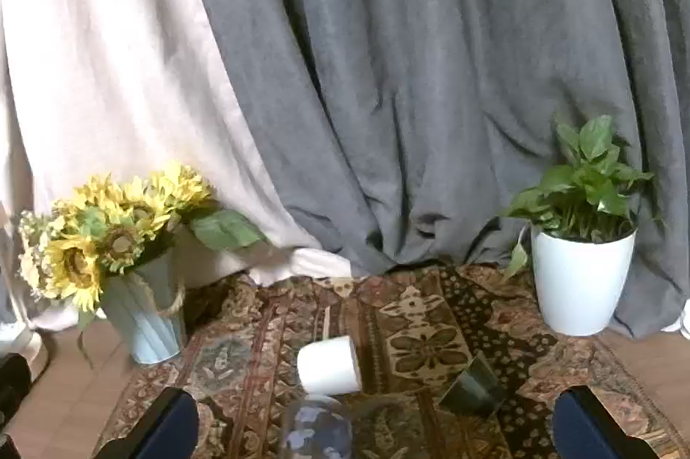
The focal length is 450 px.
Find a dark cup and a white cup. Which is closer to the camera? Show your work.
Dark cup: pixel (473, 387), depth ≈ 44.4 cm
White cup: pixel (329, 365), depth ≈ 49.4 cm
Depths: 44.4 < 49.4
Closer to the camera: dark cup
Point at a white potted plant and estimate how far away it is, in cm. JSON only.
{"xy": [583, 273], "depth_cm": 50.0}
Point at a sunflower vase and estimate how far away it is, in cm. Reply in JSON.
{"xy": [148, 310], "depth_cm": 56.0}
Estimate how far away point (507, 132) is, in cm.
62.2
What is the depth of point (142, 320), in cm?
56.4
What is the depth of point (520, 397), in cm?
48.0
